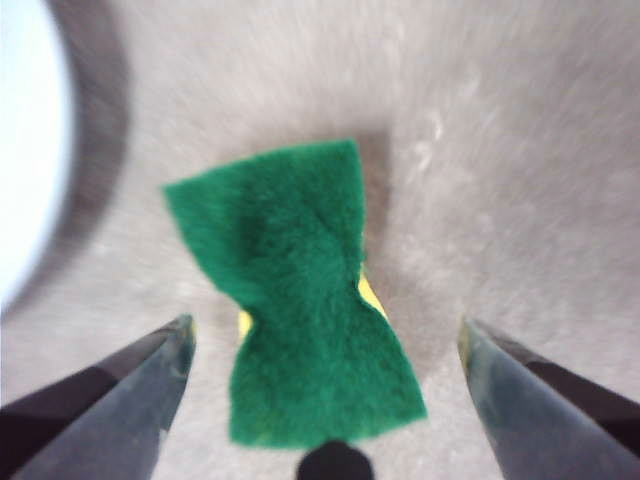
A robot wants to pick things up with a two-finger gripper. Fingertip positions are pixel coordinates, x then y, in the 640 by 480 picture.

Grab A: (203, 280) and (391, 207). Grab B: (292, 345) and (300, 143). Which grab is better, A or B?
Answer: A

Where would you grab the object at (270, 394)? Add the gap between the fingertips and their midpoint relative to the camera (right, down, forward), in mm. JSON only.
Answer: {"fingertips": [[214, 317], [399, 268]], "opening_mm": 75, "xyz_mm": [-9, 21, 176]}

